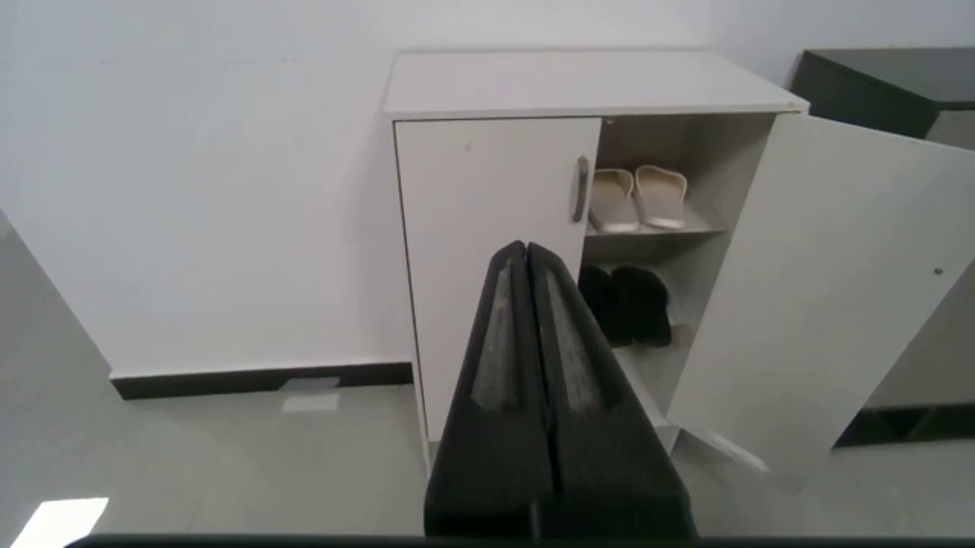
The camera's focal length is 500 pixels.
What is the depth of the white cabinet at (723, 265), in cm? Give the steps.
True size ≈ 69.5 cm
Edges: (404, 226), (943, 293)
Size in the image = sqrt((943 - 404)^2 + (293 - 226)^2) = 543 px
Depth = focal length * true size / size in the image = 500 * 69.5 / 543 = 64.0 cm
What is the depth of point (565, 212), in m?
0.691
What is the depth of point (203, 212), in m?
0.908
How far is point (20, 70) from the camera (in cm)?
73.7
